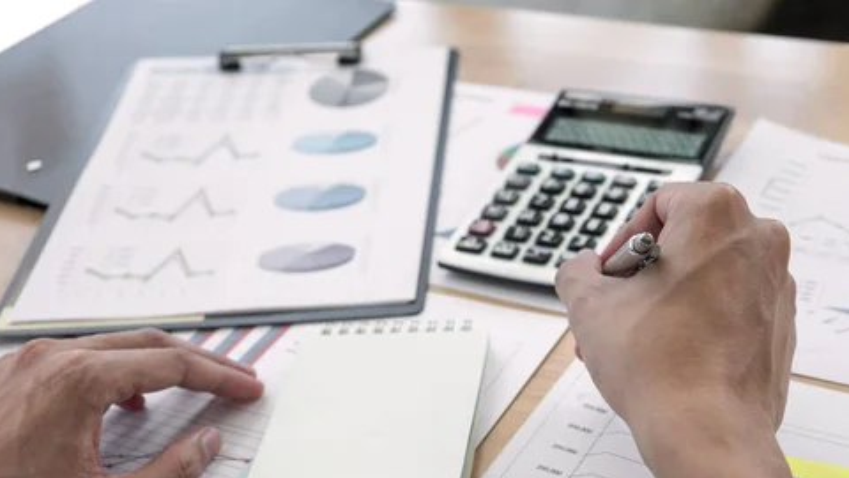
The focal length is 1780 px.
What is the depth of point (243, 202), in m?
0.987
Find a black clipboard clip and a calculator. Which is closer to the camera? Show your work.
Black clipboard clip: at (289, 50), depth ≈ 111.5 cm
Calculator: at (584, 179), depth ≈ 94.1 cm
Comparison: 94.1 < 111.5
Closer: calculator
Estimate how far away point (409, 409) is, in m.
0.808
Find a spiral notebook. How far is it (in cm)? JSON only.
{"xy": [367, 445], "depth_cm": 79.1}
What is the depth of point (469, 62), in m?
1.126
